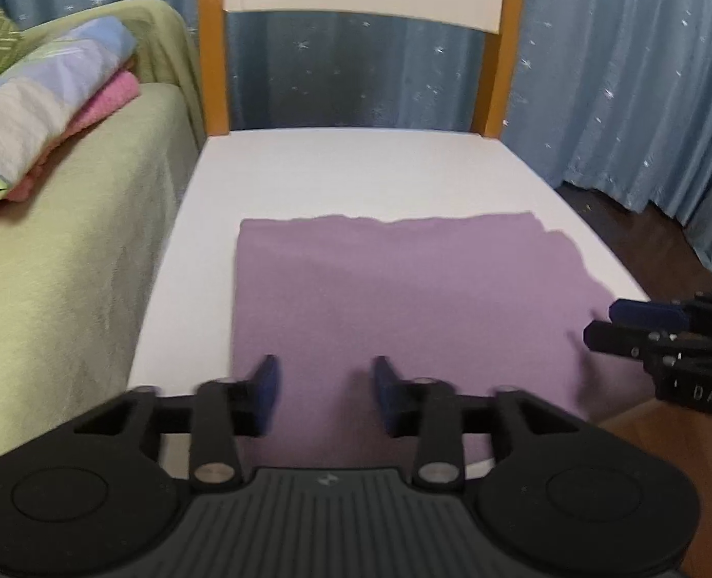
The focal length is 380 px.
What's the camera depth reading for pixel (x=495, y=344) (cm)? Looking through the camera, pixel (x=495, y=344) is about 20.4 cm away.
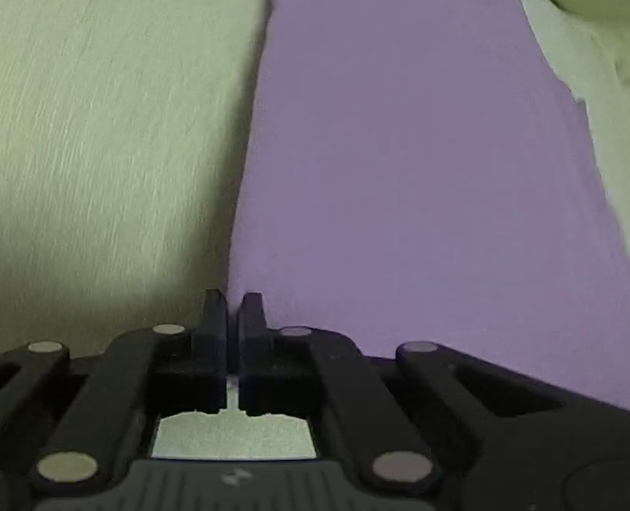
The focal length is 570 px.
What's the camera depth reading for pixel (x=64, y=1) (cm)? Looking through the camera, pixel (x=64, y=1) is about 22.5 cm away.
